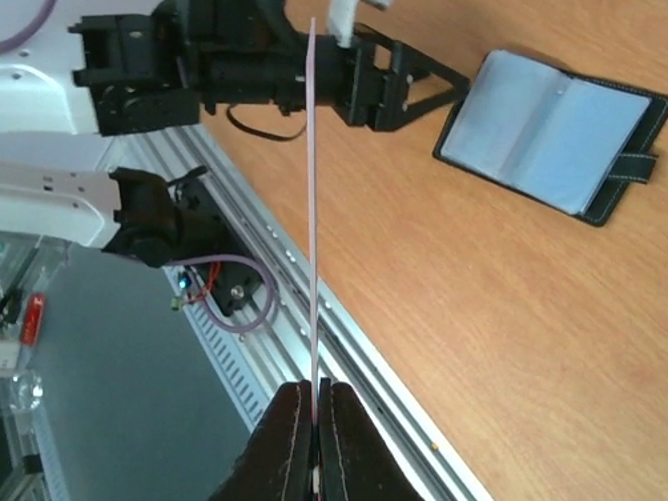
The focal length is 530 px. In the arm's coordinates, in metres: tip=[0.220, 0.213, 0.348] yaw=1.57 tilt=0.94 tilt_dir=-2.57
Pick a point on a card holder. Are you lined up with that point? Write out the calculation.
Card holder: pixel (550, 133)
Going straight down, the gripper lands at: (614, 389)
Gap right in the image ≈ -0.014 m
Gap up in the image ≈ 0.189 m
Image right, in the arm's axes = (cos(yaw), sin(yaw)) = (cos(1.57), sin(1.57)) = (0.001, 1.000)
Image up, in the arm's axes = (-sin(yaw), cos(yaw)) = (-1.000, 0.001)
Move = gap right * image right + gap up * image up = -0.014 * (0.001, 1.000) + 0.189 * (-1.000, 0.001) = (-0.189, -0.014) m
Target = tip + move = (0.220, 0.213) + (-0.189, -0.014) = (0.031, 0.199) m
Distance to move = sqrt((-0.189)^2 + (-0.014)^2) = 0.190 m
Lined up (within 0.02 m)? 0.190 >= 0.02, so no
